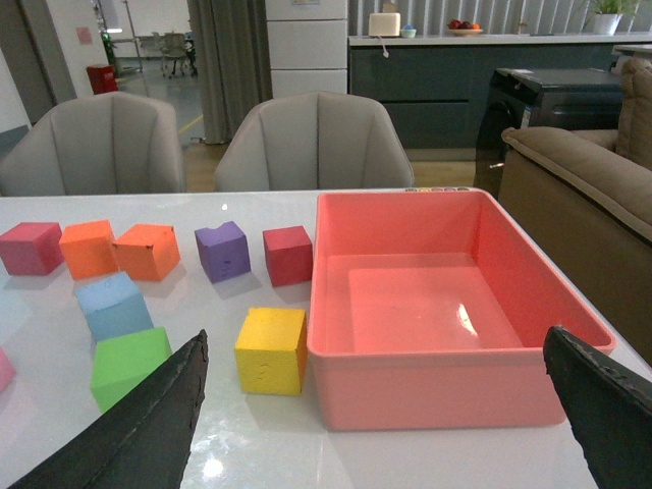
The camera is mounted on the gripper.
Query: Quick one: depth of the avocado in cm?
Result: Not visible.
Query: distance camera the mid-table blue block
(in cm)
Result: Roughly 43.7 centimeters.
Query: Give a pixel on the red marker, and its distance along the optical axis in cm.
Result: Not visible.
